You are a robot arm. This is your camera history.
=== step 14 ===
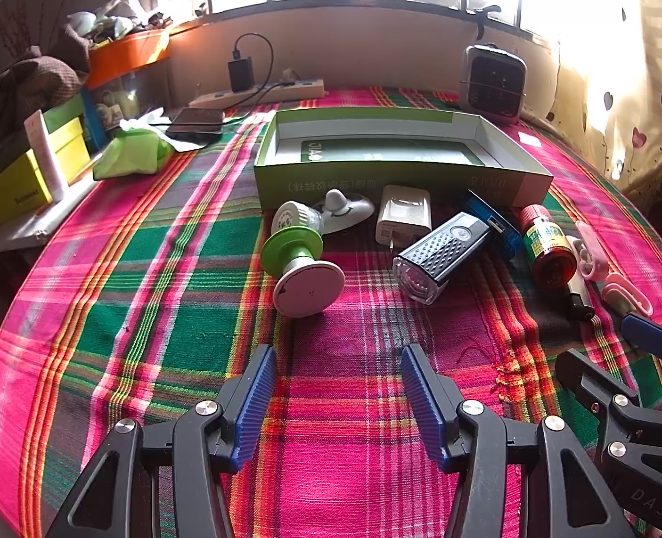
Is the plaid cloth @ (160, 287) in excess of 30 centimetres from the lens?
Nope.

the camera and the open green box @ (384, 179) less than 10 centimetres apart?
Nope.

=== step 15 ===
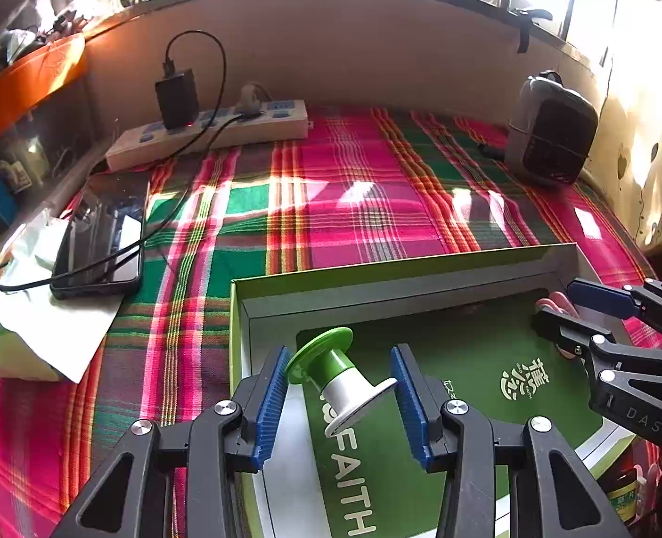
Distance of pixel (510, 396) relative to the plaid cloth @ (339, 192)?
About 19.5 centimetres apart.

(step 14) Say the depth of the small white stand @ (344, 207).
Somewhere near 16.9 centimetres.

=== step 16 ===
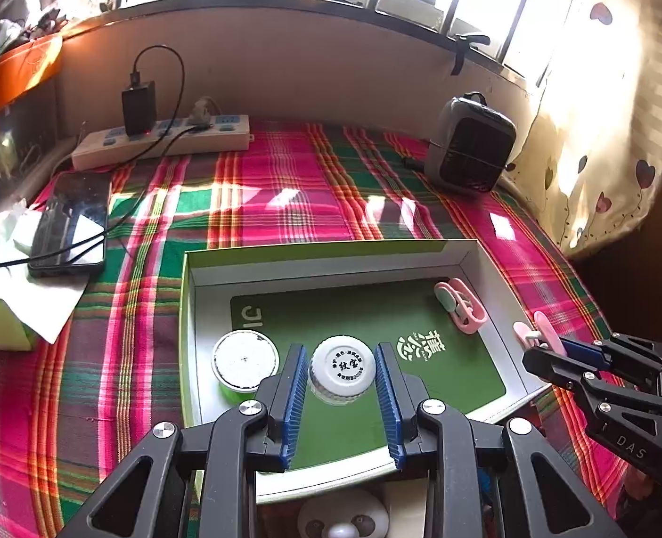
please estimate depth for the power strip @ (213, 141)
It's about 31.7 centimetres away.

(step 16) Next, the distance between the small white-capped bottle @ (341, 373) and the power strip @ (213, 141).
Somewhere around 32.6 centimetres.

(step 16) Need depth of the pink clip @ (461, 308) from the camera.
It's roughly 21.3 centimetres from the lens.

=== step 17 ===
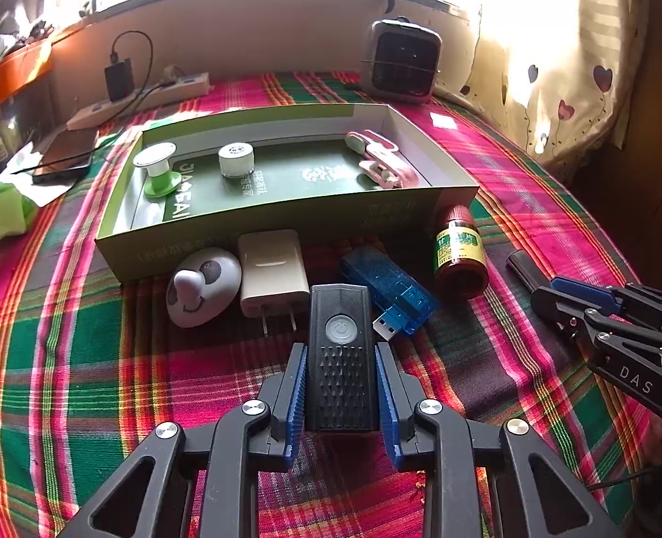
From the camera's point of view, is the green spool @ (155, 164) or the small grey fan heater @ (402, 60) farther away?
The small grey fan heater is further.

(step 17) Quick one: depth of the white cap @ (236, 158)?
19.7 centimetres, roughly.

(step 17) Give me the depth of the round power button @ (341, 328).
Somewhere near 11.7 centimetres.

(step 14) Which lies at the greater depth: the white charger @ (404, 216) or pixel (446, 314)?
The white charger @ (404, 216) is deeper.

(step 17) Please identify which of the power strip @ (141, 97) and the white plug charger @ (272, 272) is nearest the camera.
The closer one is the white plug charger.

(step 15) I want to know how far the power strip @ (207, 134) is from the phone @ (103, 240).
I get 16.9 centimetres.

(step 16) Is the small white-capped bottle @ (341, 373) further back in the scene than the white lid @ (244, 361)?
Nope.

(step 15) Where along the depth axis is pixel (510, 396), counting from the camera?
The depth is 13.1 centimetres.

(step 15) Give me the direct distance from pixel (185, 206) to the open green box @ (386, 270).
The distance is about 18.1 centimetres.

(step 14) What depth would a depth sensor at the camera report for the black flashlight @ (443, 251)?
Estimated at 14.0 centimetres.

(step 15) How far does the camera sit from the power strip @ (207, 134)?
Its depth is about 27.7 centimetres.

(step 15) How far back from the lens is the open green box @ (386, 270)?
The open green box @ (386, 270) sits about 15.1 centimetres away.

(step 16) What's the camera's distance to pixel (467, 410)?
Somewhere near 16.9 centimetres.

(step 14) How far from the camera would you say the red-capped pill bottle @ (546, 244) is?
Its depth is about 13.6 centimetres.

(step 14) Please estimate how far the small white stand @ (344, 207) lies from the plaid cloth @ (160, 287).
They're about 12.4 centimetres apart.

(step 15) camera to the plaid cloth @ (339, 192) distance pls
Depth: 23.4 centimetres.

